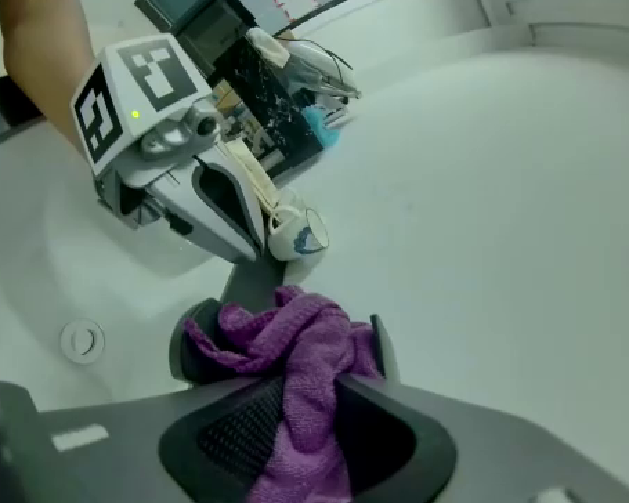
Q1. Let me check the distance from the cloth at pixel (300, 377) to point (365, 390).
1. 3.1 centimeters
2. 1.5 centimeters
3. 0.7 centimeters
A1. 1.

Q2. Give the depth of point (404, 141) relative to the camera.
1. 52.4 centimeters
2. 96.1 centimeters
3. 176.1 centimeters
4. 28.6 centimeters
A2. 1.

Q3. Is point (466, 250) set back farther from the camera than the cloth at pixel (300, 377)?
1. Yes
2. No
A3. 1.

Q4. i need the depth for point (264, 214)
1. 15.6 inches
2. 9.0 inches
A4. 1.

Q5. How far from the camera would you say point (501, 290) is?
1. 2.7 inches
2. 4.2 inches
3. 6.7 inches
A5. 3.

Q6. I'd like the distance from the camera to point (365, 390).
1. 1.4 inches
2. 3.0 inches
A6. 2.

